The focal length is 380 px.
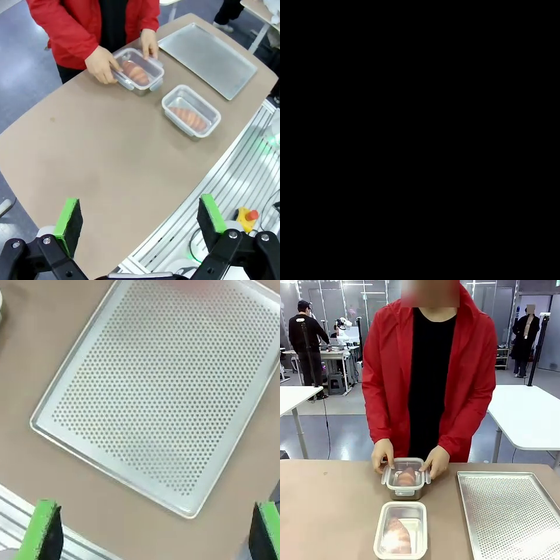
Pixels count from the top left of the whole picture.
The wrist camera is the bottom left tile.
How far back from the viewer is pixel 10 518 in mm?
735

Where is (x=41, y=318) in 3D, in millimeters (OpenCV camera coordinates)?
(-170, -171, 617)

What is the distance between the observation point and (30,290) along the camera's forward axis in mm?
620

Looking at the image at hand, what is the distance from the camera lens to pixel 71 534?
726mm

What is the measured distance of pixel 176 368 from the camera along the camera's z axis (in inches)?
23.87

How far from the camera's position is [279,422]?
0.600 metres

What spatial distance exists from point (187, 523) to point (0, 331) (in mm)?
454

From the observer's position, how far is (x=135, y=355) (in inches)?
23.96

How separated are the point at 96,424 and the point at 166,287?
25.8 centimetres

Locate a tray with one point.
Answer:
[168, 369]

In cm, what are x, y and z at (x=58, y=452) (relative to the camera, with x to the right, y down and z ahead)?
(-13.2, 5.3, 60.4)

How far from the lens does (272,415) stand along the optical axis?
60.0 centimetres

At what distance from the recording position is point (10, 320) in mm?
617

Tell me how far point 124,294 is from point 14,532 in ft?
1.692

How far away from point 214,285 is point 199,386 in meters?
0.180
